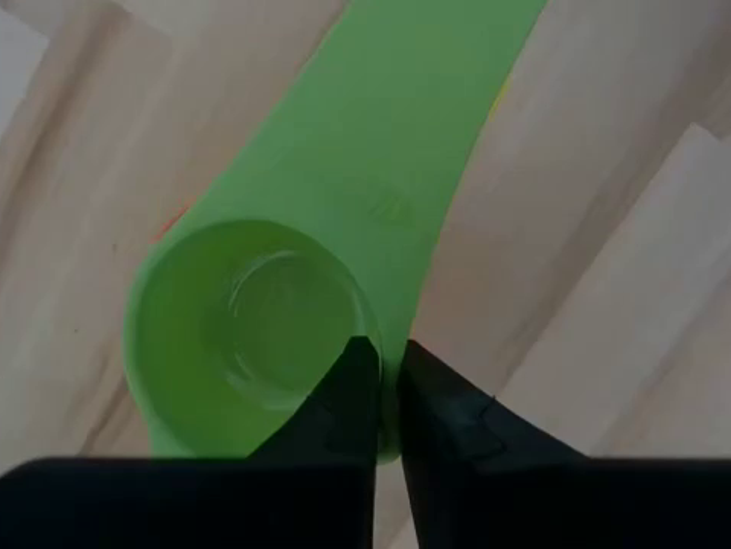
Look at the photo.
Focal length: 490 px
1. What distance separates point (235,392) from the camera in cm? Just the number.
12.8
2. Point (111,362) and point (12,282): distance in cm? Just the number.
5.1
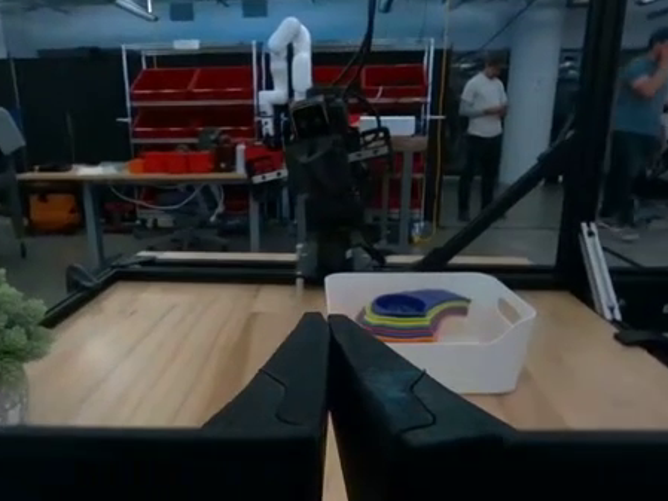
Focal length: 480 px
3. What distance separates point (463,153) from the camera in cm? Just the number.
402.0
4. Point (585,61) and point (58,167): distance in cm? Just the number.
356.6
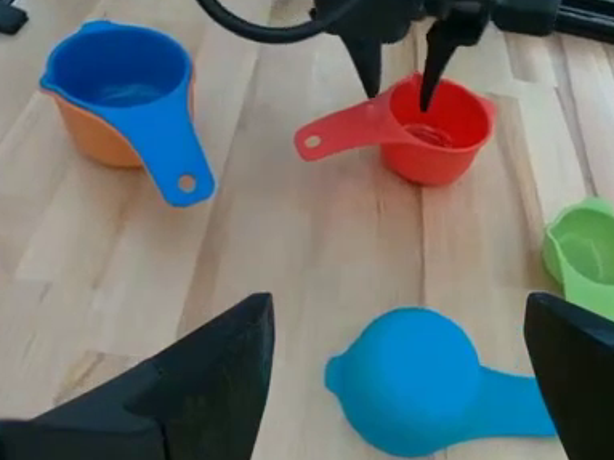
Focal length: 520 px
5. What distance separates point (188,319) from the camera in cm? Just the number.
29.3
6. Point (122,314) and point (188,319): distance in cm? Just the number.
3.4
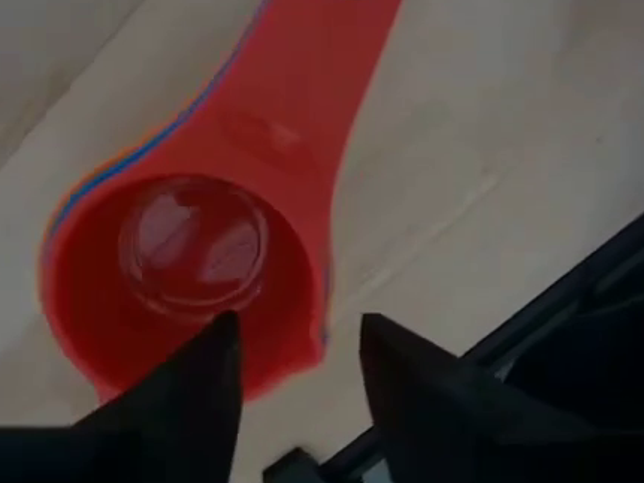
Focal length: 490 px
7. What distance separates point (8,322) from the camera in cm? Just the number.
18.2
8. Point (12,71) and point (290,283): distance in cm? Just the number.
11.6
